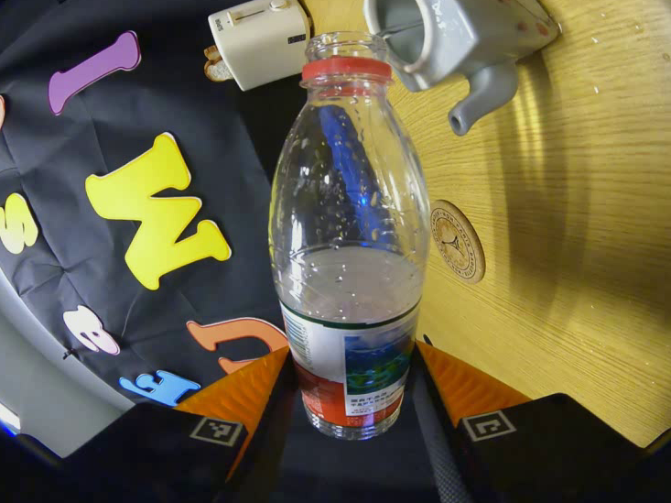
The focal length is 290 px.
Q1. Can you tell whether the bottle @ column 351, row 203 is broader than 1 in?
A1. yep

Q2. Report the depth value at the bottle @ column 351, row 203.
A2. From the viewpoint of this photo, the bottle @ column 351, row 203 is 0.088 m away.

